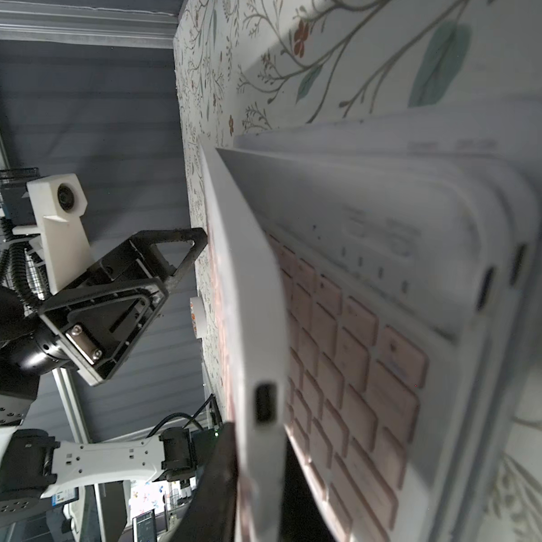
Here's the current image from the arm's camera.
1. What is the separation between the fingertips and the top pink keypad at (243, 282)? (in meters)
Straight-line range from the fingertips to the top pink keypad at (243, 282): 0.058 m.
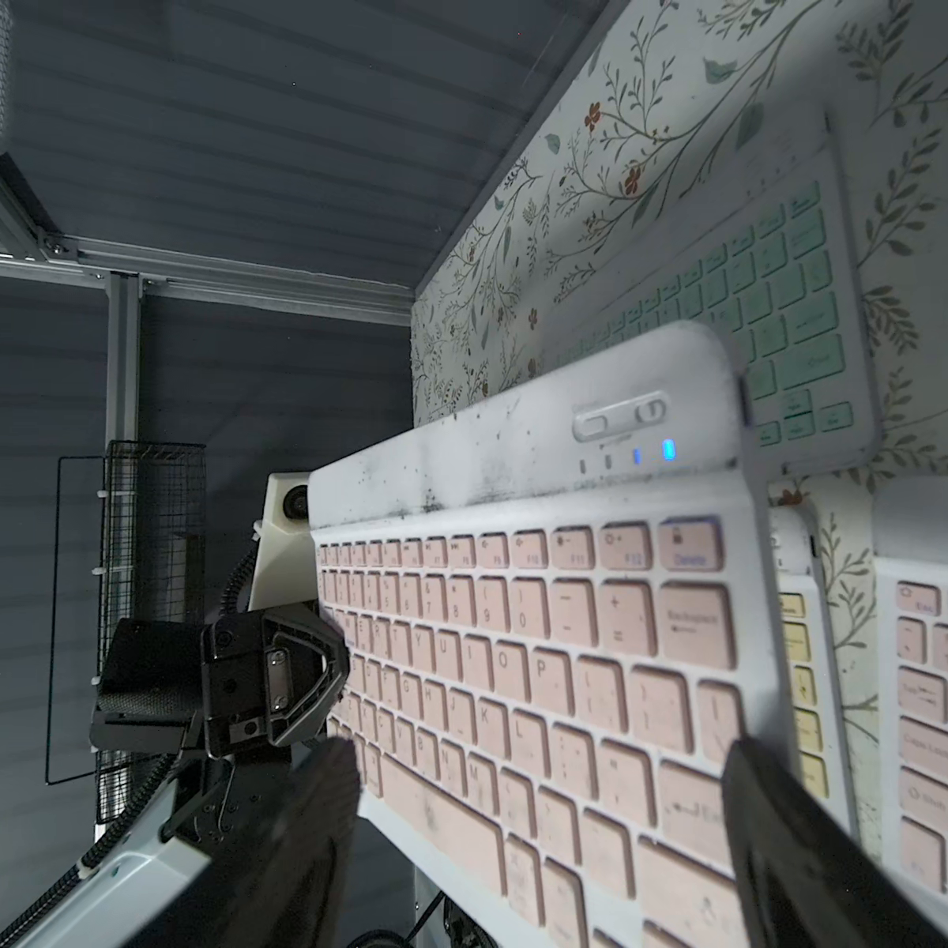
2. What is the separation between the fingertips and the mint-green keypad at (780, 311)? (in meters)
Straight-line range from the fingertips to the mint-green keypad at (780, 311): 0.209 m.
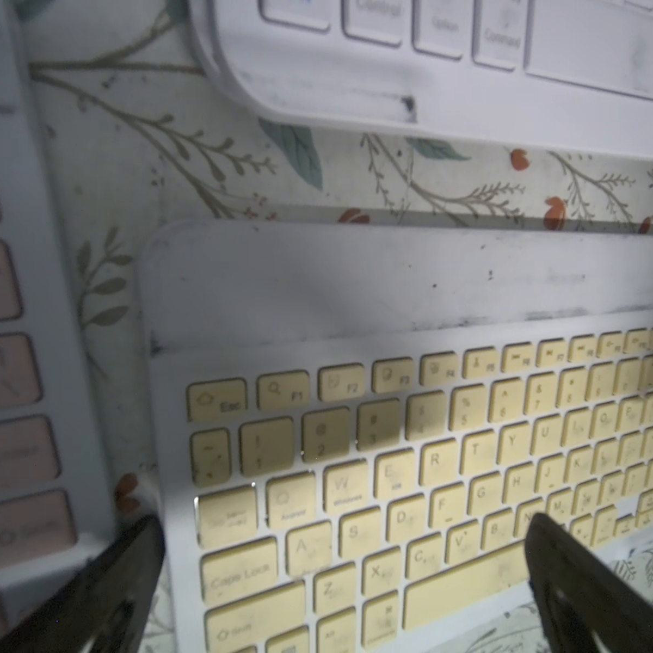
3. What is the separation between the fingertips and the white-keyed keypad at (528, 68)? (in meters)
Straight-line range from the fingertips to the white-keyed keypad at (528, 68): 0.120 m.
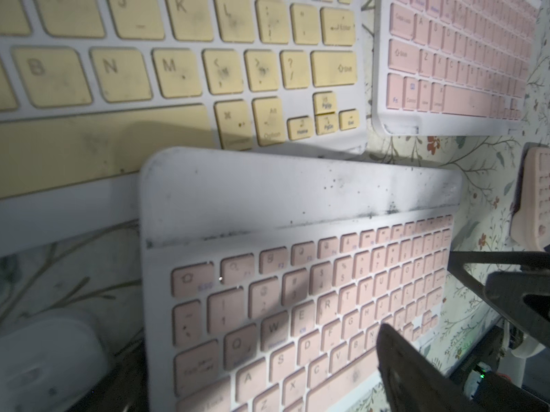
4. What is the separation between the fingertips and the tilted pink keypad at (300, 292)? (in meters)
Straight-line range from the fingertips to the tilted pink keypad at (300, 292): 0.023 m.
